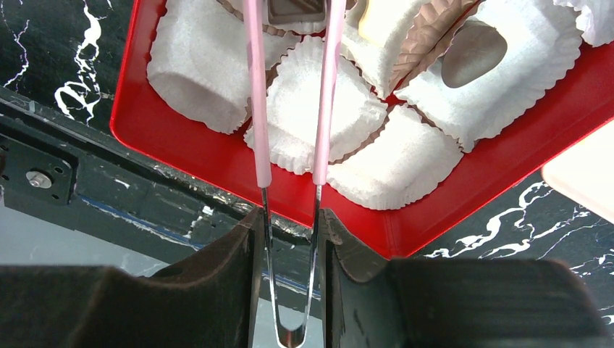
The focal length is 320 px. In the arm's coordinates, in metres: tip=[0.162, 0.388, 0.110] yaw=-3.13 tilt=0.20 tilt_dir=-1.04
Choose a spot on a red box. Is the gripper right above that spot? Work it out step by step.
Red box: at (211, 155)
Spot straight below the gripper: (306, 122)
Error right in the image ≈ -0.056 m
Error up in the image ≈ -0.005 m
Image right, in the arm's axes = (cos(yaw), sin(yaw)) = (cos(-3.13), sin(-3.13)) = (-1.000, -0.012)
Image up, in the arm's axes = (-sin(yaw), cos(yaw)) = (0.012, -1.000)
Move = error right * image right + error up * image up = -0.056 * (-1.000, -0.012) + (-0.005) * (0.012, -1.000) = (0.056, 0.006) m
Target = tip + move = (0.162, 0.388) + (0.056, 0.006) = (0.218, 0.394) m
Distance to move = sqrt(0.056^2 + 0.006^2) = 0.056 m
Lined up (within 0.02 m)? 0.056 >= 0.02, so no
